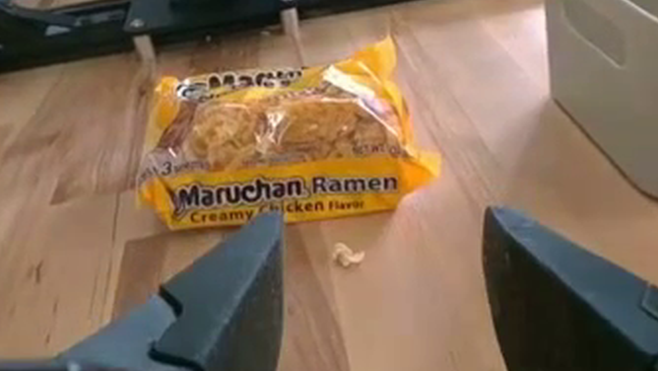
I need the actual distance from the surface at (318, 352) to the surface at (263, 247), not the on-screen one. Approximately 151 mm
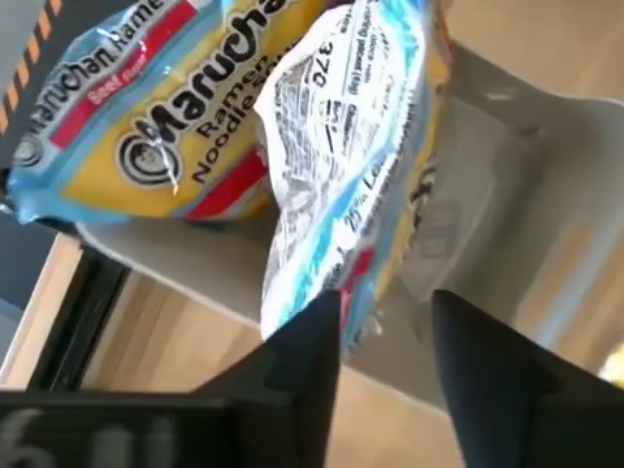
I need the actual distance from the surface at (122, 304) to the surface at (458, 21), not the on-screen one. Approximately 245 mm
